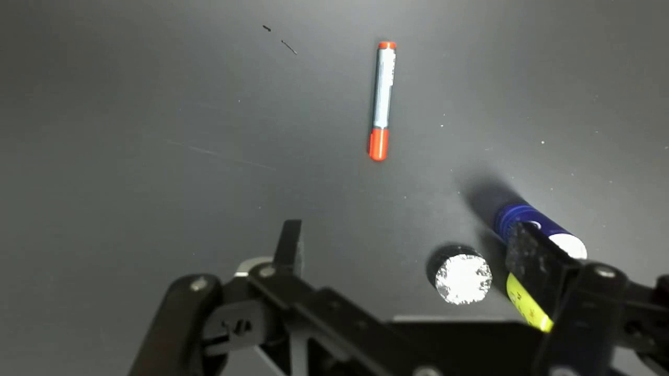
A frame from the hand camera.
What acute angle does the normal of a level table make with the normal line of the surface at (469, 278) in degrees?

3

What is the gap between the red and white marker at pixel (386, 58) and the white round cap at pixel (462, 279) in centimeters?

15

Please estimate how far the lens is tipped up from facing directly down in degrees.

17

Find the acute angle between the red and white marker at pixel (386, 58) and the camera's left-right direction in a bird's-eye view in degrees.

86

